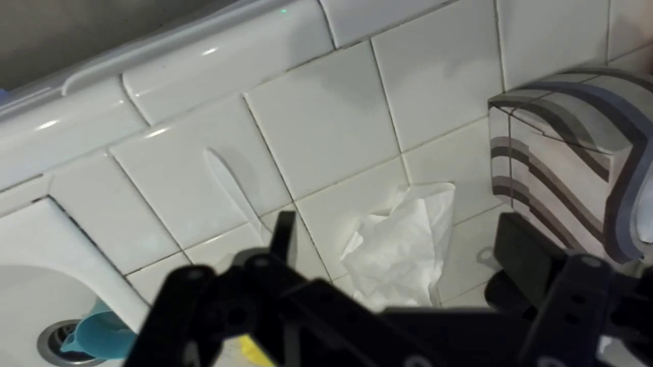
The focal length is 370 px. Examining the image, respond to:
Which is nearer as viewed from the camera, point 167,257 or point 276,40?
point 276,40

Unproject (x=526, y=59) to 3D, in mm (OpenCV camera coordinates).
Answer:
(182, -114, 342)

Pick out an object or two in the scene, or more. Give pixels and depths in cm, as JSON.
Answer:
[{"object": "blue cup", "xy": [102, 333], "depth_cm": 54.5}, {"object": "white tiled counter", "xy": [331, 122], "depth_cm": 32.1}, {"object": "white knife", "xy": [230, 184], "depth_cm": 32.3}]

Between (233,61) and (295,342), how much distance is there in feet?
0.765

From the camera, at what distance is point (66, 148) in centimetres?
27.7

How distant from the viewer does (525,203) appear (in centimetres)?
34.9

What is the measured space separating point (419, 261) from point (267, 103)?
0.236m

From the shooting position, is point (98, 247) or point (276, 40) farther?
point (98, 247)

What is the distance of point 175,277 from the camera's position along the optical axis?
4.19 inches

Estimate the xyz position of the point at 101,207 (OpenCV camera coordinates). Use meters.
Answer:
(-0.184, 0.019, 0.304)

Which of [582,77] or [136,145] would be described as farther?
[582,77]

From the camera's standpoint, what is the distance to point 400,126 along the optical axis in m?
0.340

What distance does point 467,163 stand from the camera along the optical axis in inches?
14.90

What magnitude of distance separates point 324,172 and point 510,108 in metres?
0.173

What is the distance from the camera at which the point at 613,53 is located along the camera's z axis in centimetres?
36.4

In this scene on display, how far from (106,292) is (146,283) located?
0.033 m

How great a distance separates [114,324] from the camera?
1.820ft

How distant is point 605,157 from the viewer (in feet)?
0.803
